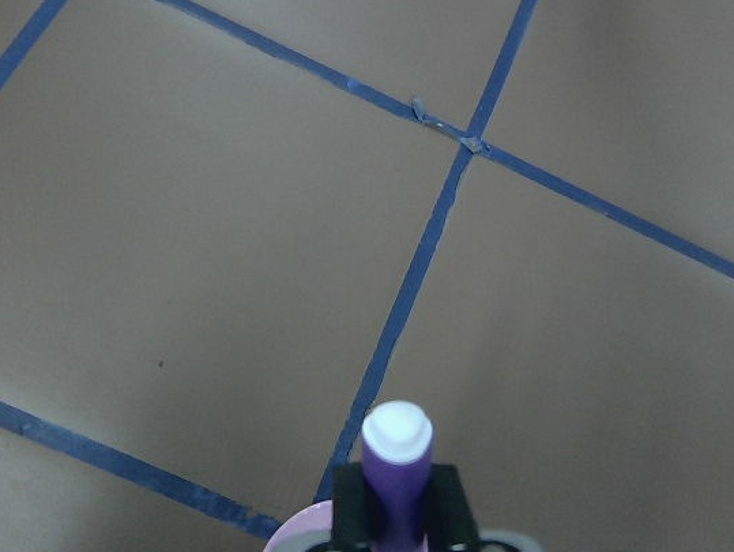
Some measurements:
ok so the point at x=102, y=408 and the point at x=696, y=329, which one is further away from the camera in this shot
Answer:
The point at x=696, y=329
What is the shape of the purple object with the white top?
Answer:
Roughly cylindrical
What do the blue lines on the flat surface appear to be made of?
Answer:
Adhesive tape
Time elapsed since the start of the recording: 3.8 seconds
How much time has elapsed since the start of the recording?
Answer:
The elapsed time since the start of the recording is 3.8 seconds.
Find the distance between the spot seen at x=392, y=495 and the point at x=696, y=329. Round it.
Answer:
0.29 m
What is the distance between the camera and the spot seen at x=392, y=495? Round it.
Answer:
0.15 m
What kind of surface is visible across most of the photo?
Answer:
A flat, plain brownish-grey surface
